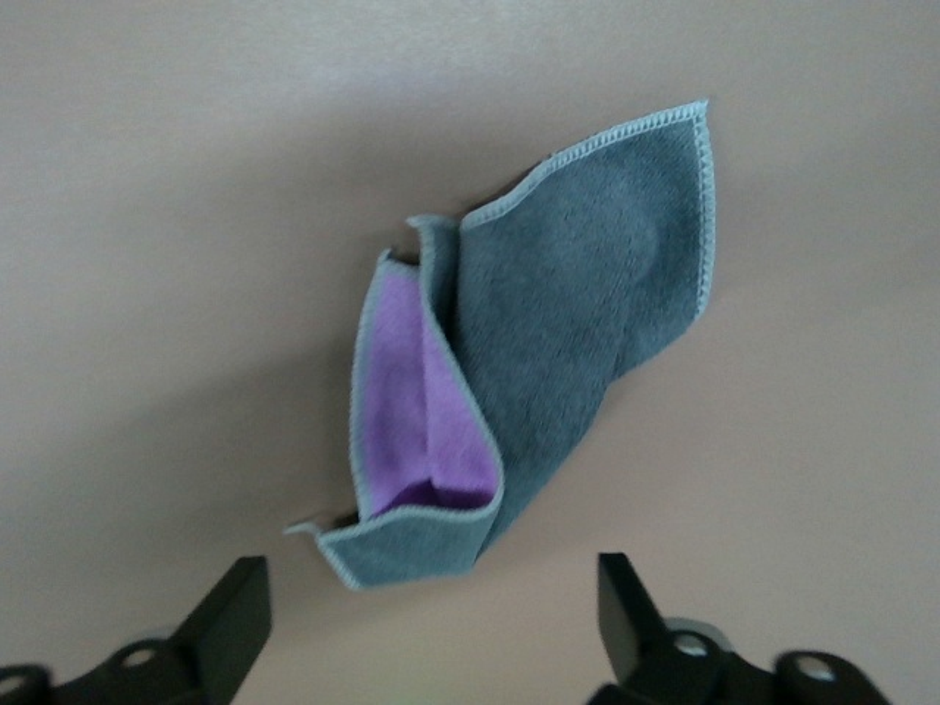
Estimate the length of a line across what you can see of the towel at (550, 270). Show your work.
True size ≈ 26.5 cm
Endpoints: (313, 535), (702, 103)
Apparent size = √((702 − 313)² + (535 − 103)²) = 581 px
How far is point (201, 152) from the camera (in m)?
0.217
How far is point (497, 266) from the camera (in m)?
0.229
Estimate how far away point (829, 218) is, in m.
0.247
